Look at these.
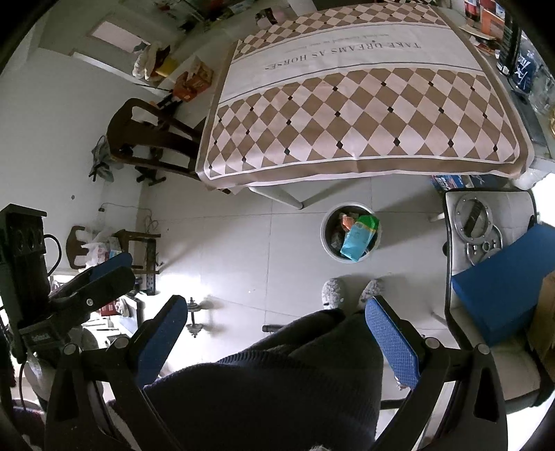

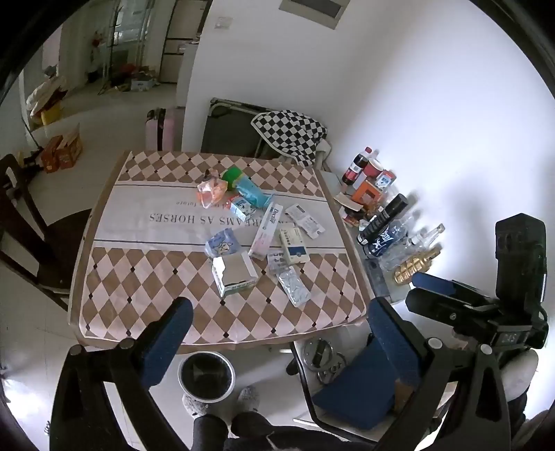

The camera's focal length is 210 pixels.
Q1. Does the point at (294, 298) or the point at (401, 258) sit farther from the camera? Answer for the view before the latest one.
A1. The point at (294, 298) is more distant.

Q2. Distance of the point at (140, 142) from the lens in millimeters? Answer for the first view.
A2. Close to 872 mm.

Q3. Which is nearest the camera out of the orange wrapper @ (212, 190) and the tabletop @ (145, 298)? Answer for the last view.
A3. The tabletop is closest.

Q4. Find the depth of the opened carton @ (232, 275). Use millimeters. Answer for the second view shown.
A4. The depth is 522 mm.

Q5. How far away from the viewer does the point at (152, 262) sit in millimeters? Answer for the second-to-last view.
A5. About 1944 mm.

